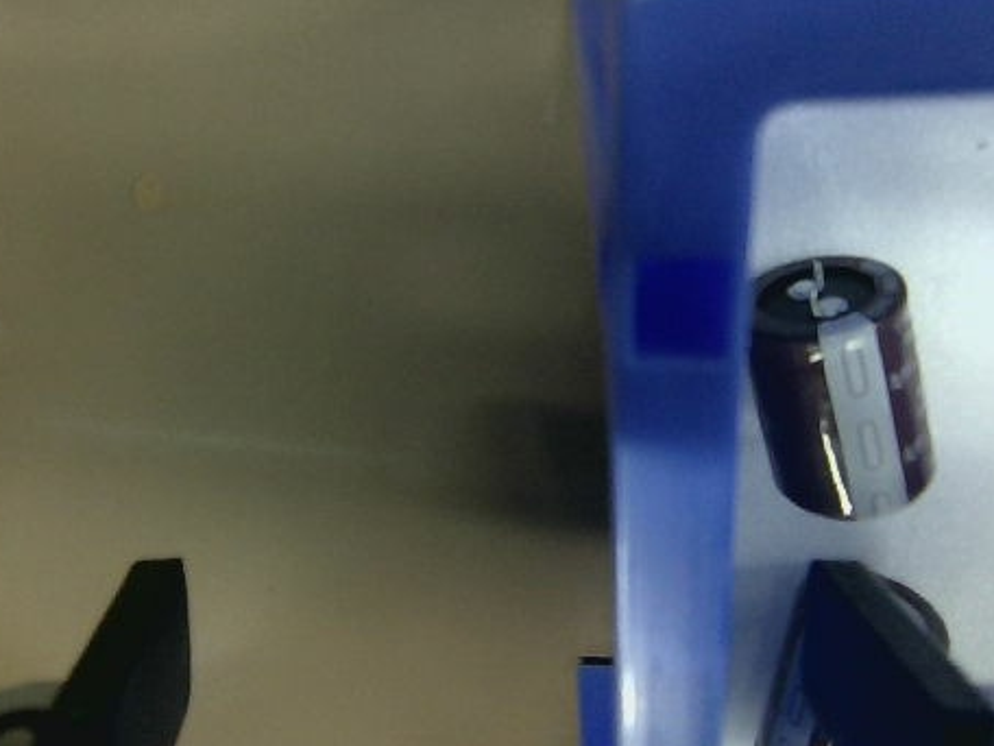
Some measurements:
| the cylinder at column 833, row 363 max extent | 1.9 in |
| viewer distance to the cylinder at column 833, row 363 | 6.9 in |
